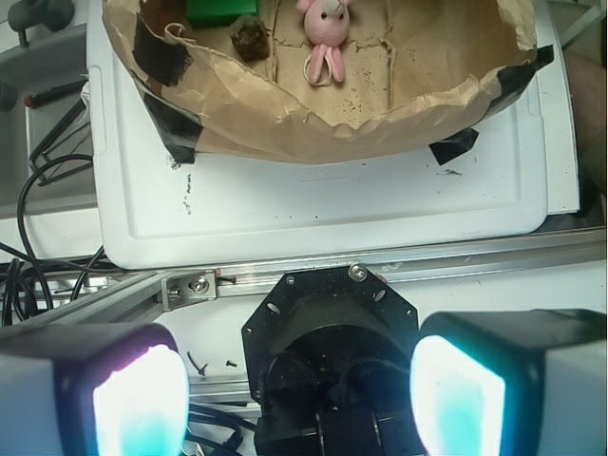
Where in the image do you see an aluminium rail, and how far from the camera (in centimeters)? <399, 271>, 32 cm
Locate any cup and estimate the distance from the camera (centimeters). I can't tell, because I don't see any cup.
